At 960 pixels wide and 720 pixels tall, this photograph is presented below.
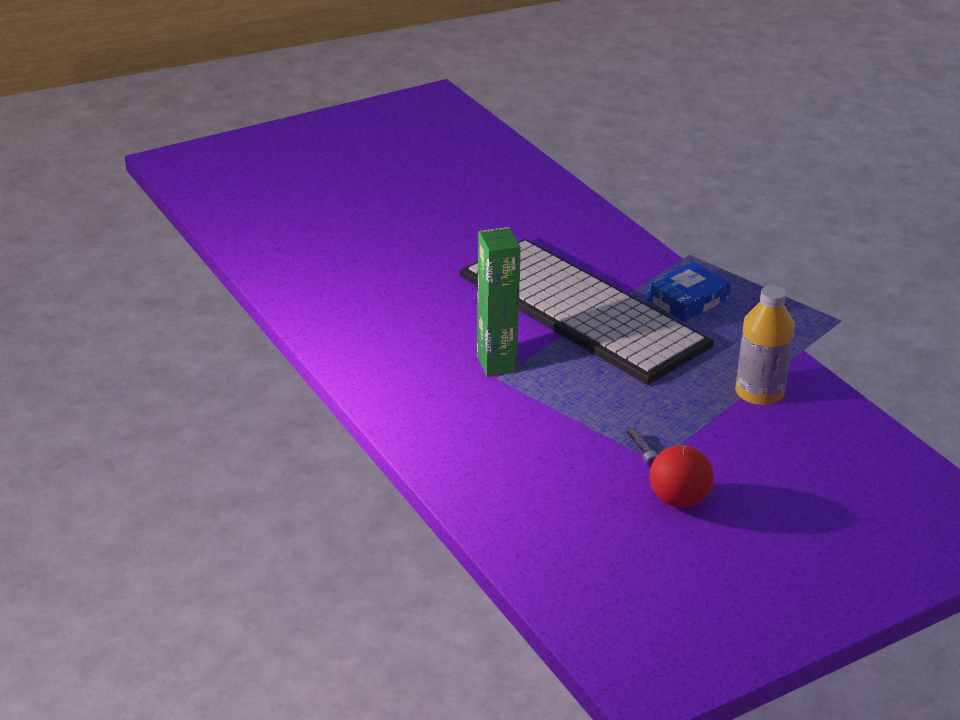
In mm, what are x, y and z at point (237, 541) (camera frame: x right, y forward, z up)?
(-458, 3037, -343)

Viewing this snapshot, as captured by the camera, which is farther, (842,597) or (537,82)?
(537,82)

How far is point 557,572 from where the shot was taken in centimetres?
178.0

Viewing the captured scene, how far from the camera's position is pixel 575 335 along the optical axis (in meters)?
2.142

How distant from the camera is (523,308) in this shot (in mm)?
2201

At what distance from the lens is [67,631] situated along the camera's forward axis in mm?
2836

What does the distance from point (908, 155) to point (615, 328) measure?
8.083 feet

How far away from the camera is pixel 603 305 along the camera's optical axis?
2196 mm

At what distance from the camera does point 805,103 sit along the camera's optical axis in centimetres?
461.1

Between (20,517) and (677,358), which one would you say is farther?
(20,517)

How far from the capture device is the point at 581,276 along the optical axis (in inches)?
88.84

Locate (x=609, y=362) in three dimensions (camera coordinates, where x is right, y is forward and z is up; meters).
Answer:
(0.170, 2.109, -0.003)

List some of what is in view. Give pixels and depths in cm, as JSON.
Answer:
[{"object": "bottle", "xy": [765, 349], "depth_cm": 199.3}, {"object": "box", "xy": [498, 301], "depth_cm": 202.1}]

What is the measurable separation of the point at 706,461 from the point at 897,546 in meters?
0.234

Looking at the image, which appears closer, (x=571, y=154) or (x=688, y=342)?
(x=688, y=342)

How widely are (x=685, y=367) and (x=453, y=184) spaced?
0.581 meters

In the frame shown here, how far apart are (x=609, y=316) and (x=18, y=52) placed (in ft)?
9.520

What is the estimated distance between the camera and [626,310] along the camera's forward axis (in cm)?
218.7
